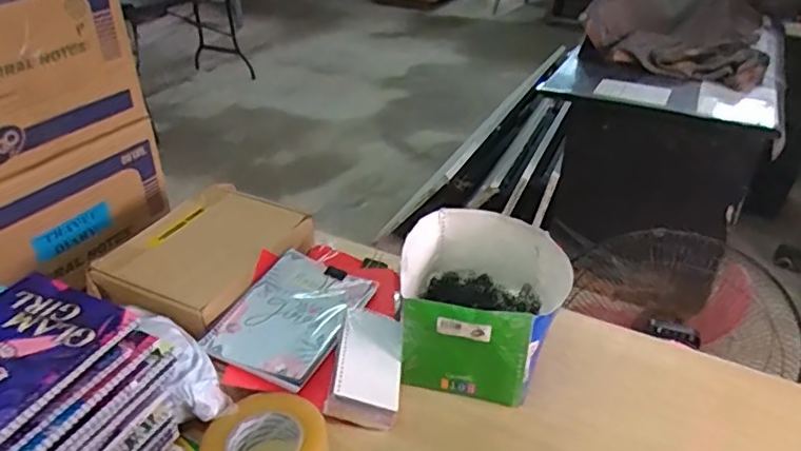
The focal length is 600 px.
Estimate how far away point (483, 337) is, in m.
0.746
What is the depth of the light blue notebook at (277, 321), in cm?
81.7
